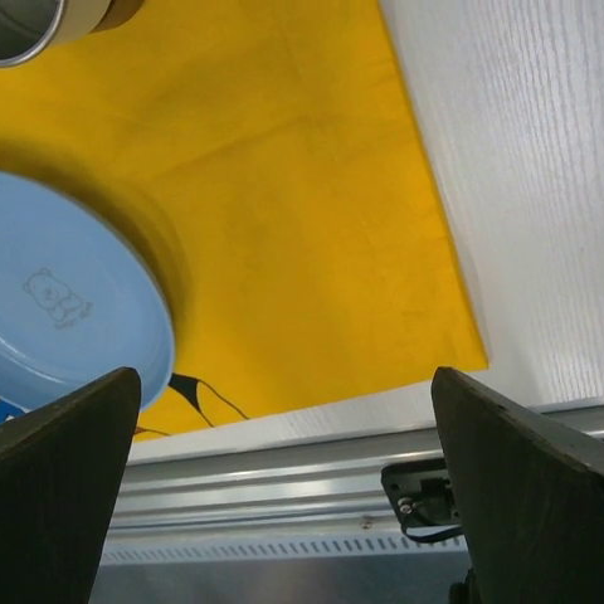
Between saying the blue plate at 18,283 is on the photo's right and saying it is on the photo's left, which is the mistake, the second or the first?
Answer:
the first
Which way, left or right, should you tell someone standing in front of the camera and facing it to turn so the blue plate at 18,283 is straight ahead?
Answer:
right
